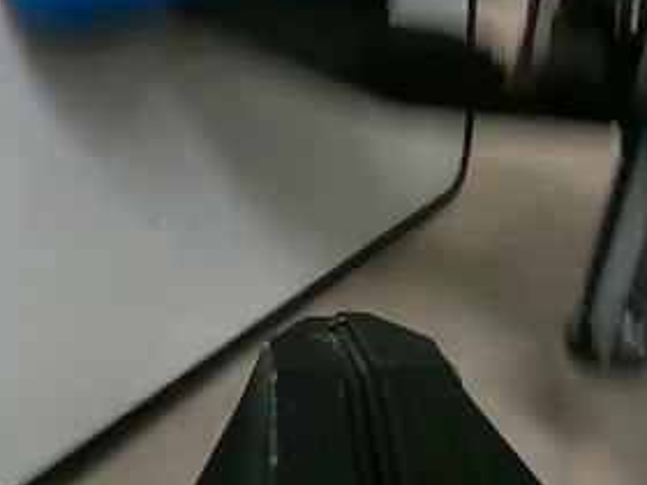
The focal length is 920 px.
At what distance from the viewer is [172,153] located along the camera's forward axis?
185 mm

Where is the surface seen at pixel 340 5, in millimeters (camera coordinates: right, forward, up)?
(3, 164, 42)

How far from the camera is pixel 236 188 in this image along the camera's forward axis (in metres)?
0.203

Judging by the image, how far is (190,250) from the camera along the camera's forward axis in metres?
0.195

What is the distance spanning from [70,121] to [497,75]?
0.249ft

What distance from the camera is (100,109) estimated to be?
0.551 ft

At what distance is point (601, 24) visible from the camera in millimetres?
154

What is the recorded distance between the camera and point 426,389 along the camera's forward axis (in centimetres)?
7.7

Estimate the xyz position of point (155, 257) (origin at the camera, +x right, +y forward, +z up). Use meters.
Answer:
(-0.035, 0.187, -0.003)

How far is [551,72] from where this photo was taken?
0.520 feet

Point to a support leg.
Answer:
(634, 259)

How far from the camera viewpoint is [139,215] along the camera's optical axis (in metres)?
0.181
